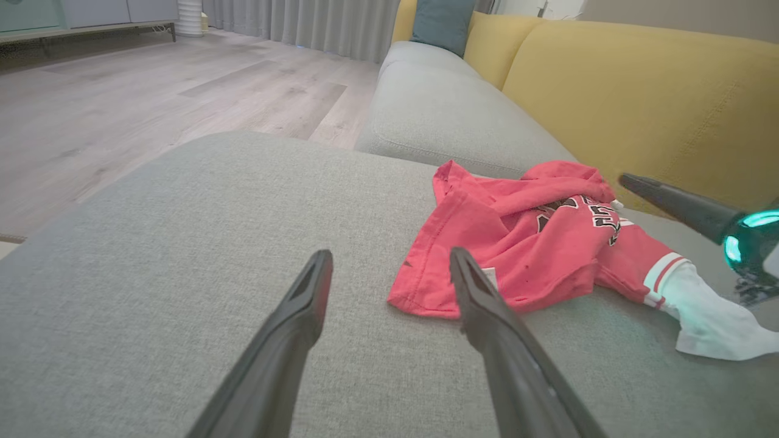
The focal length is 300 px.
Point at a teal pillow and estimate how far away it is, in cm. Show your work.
Pixel: (441, 25)
Edge pixels: (415, 16), (468, 28)
Span in the image = √((468 - 415)² + (28 - 16)²) = 54 px
Physical span ≈ 43.2 cm
Distance = focal length × physical span / span in the image = 300 × 43.2 / 54 = 240.0 cm
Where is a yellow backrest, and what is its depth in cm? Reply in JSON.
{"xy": [638, 90], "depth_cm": 65.5}
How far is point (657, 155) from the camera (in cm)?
58.8
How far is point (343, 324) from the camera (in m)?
0.203
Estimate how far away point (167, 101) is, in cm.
135.8
